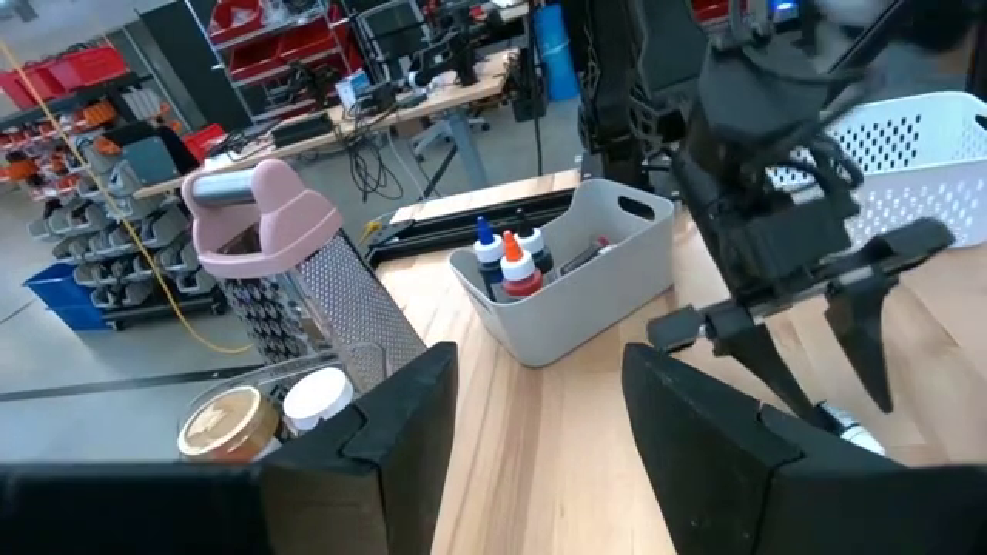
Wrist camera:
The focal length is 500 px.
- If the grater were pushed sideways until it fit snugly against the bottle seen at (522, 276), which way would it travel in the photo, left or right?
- Right
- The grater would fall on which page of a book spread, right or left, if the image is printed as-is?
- Left
